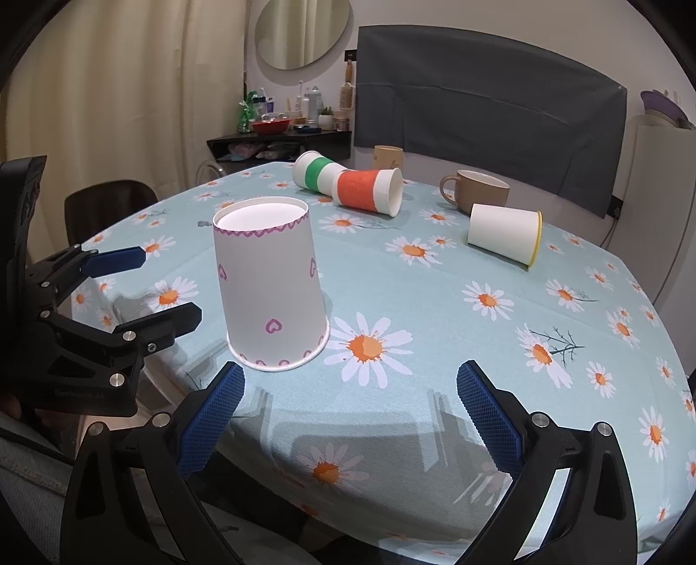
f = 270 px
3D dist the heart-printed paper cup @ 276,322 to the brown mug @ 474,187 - 38.0 cm
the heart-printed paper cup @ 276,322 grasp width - 5.7 cm
